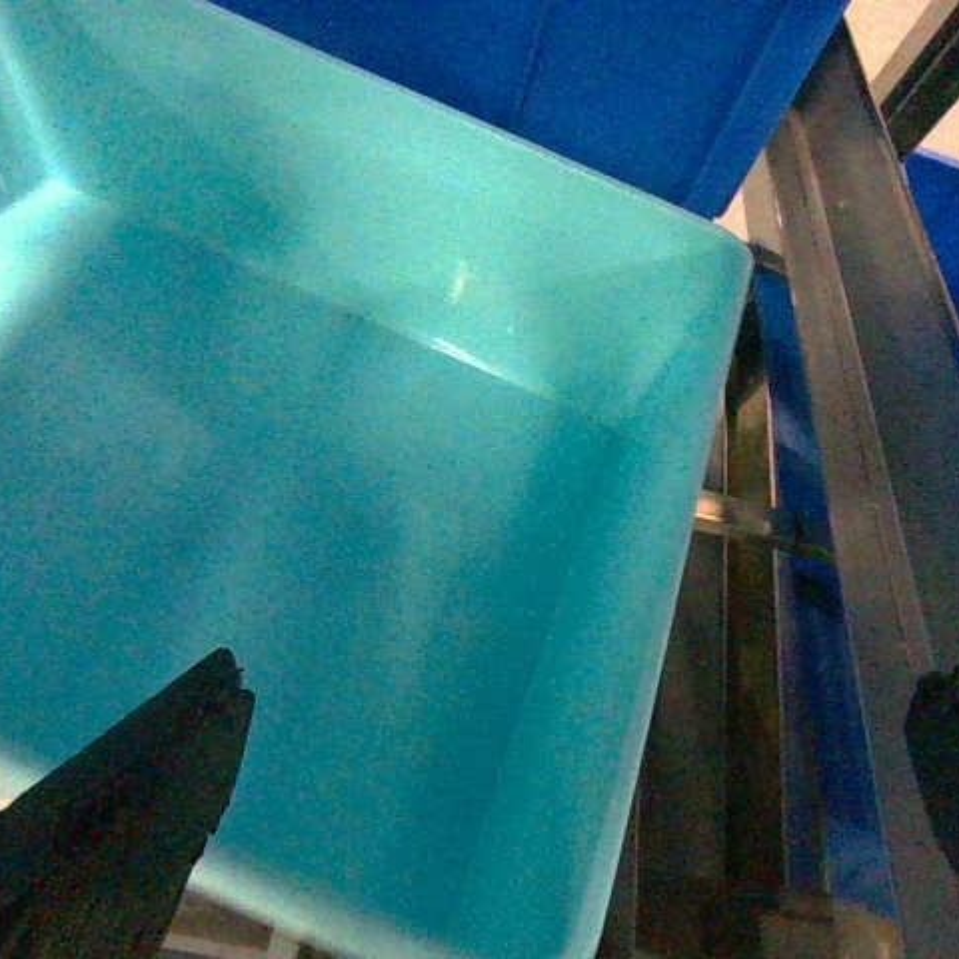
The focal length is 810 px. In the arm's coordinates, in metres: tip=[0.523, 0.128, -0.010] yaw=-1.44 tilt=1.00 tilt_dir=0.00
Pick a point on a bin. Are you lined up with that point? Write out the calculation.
Bin: pixel (254, 442)
Where the gripper would land if lowered straight down: (434, 796)
Offset right in the image ≈ -0.073 m
Offset up in the image ≈ 0.126 m
Image right, in the arm's axes = (cos(yaw), sin(yaw)) = (cos(-1.44), sin(-1.44)) = (0.130, -0.991)
Image up, in the arm's axes = (-sin(yaw), cos(yaw)) = (0.991, 0.130)
Move = offset right * image right + offset up * image up = -0.073 * (0.130, -0.991) + 0.126 * (0.991, 0.130) = (0.115, 0.089) m
Goal = tip + move = (0.523, 0.128) + (0.115, 0.089) = (0.638, 0.217) m
Length of the move = sqrt(0.115^2 + 0.089^2) = 0.145 m
Lined up (within 0.02 m)? 0.145 >= 0.02, so no
